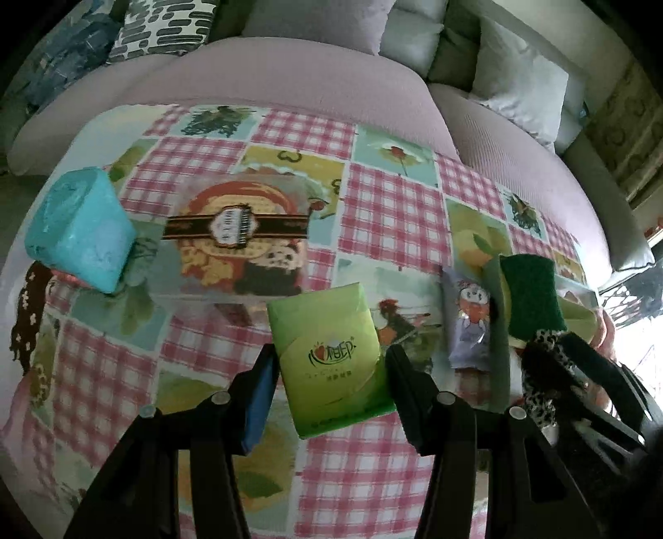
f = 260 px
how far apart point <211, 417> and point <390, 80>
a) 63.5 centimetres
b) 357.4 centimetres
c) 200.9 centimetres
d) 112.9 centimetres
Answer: a)
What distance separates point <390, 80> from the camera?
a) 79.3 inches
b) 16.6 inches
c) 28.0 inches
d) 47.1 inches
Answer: b)
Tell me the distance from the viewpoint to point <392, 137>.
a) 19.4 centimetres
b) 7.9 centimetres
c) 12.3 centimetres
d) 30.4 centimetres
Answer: d)
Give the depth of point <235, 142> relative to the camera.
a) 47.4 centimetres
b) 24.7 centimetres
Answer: b)
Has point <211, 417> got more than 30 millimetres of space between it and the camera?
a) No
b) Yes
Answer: b)
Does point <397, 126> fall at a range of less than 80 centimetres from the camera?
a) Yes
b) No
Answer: a)
